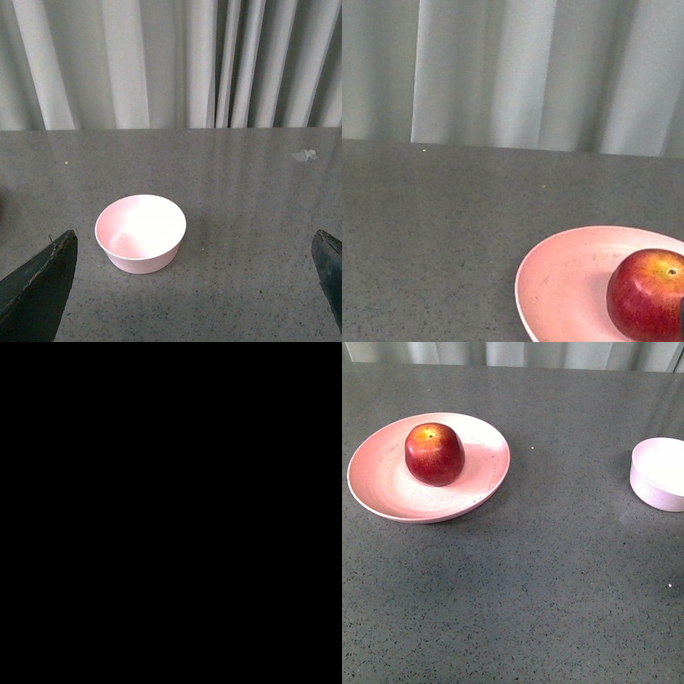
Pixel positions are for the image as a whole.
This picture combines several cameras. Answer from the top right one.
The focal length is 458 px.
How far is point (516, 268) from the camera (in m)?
0.478
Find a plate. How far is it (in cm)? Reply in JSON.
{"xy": [566, 305], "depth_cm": 42.5}
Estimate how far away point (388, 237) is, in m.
0.525
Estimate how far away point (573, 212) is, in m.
0.572
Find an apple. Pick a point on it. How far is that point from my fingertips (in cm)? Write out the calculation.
Where the fingertips would meet: at (491, 303), depth ≈ 10.2 cm
Apple: at (652, 295), depth ≈ 35.7 cm
Forward = object depth - fingertip depth = 35.7 - 10.2 = 25.5 cm
Right of the fingertips ≈ 14.9 cm
Down from the fingertips ≈ 4.8 cm
Total distance = √(forward² + right² + down²) = √(25.5² + 14.9² + 4.8²) = 29.9 cm
